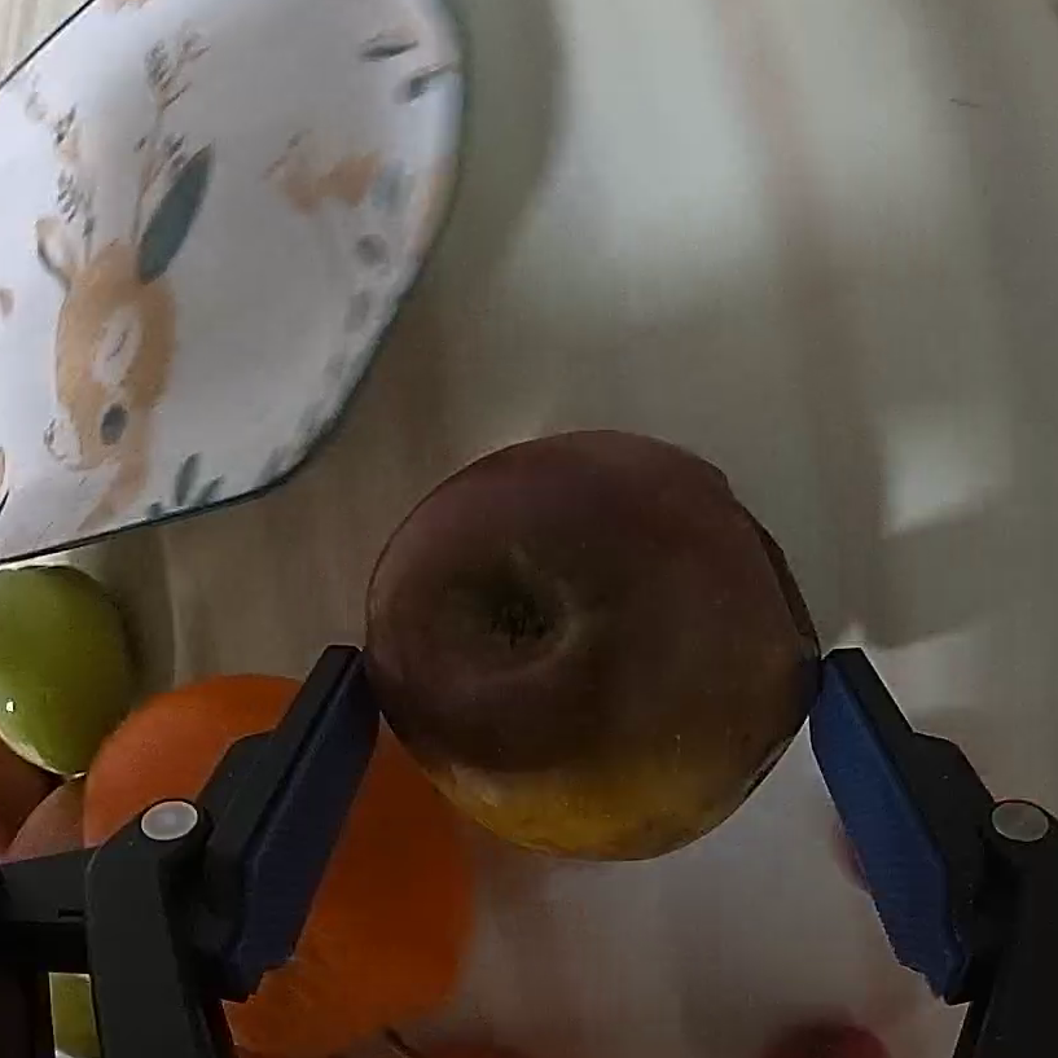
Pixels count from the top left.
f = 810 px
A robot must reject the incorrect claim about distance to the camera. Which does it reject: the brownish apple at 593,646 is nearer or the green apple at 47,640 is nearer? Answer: the green apple is nearer
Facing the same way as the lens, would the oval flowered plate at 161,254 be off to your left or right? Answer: left
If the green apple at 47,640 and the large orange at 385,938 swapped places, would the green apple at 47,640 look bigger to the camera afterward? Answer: yes
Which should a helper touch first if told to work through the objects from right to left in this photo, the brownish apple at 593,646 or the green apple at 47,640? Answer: the brownish apple
